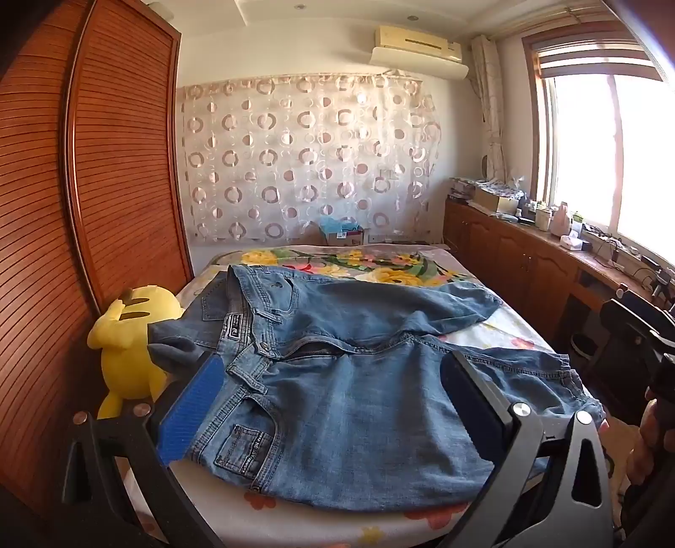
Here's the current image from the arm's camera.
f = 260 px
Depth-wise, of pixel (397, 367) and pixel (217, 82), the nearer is pixel (397, 367).
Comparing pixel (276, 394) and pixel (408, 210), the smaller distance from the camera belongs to pixel (276, 394).
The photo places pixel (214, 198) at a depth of one hundred ninety-nine centimetres.
